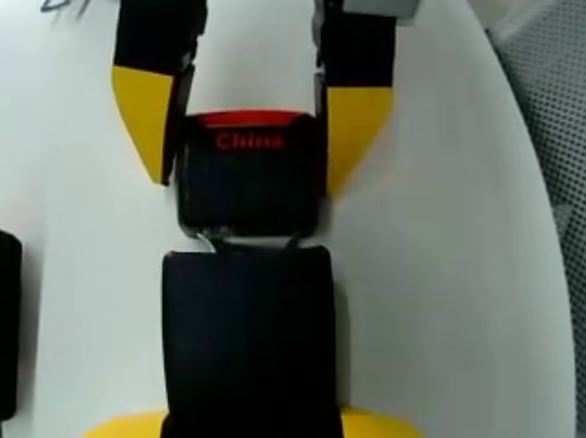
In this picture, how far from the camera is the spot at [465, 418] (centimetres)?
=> 12.5 cm, roughly.
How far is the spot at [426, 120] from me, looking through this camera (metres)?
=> It's 0.166 m away.
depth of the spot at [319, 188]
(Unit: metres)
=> Estimated at 0.142 m.
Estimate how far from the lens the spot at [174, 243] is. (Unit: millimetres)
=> 138 mm.
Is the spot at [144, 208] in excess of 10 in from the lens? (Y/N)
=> N
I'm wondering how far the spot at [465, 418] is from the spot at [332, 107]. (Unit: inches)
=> Close to 4.9 in.
